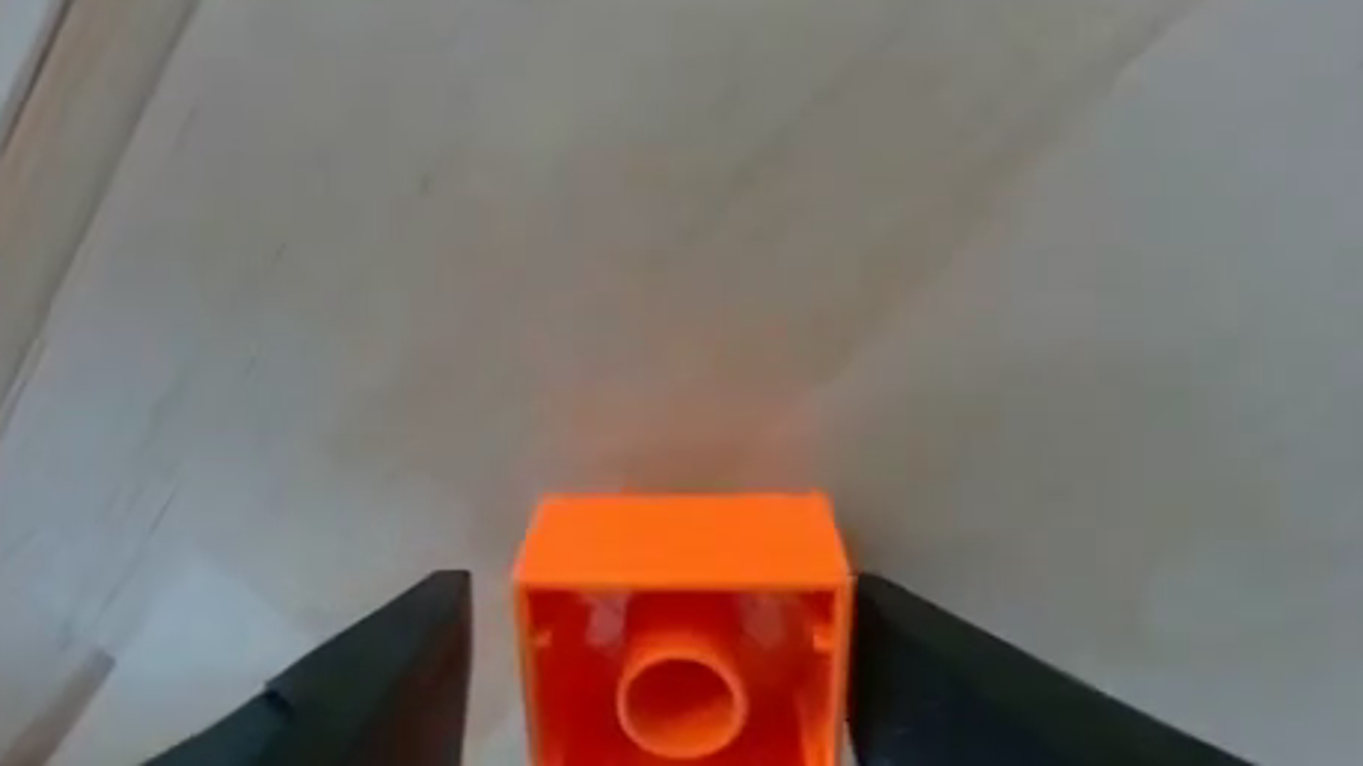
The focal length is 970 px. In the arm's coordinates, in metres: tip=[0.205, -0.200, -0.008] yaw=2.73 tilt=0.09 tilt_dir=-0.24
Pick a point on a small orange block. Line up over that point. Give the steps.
Small orange block: pixel (681, 592)
Going straight down, the gripper lands at: (668, 621)
Offset right in the image ≈ 0.001 m
Offset up in the image ≈ 0.010 m
Image right, in the arm's axes = (cos(yaw), sin(yaw)) = (cos(2.73), sin(2.73)) = (-0.916, 0.400)
Image up, in the arm's axes = (-sin(yaw), cos(yaw)) = (-0.400, -0.916)
Move = offset right · image right + offset up · image up = 0.001 · (-0.916, 0.400) + 0.010 · (-0.400, -0.916) = (-0.005, -0.009) m
New position = tip + move = (0.205, -0.200) + (-0.005, -0.009) = (0.200, -0.209) m
Length of the move = √((-0.005)² + (-0.009)²) = 0.010 m
Lined up before the move (within 0.02 m)? 0.010 < 0.02, so yes
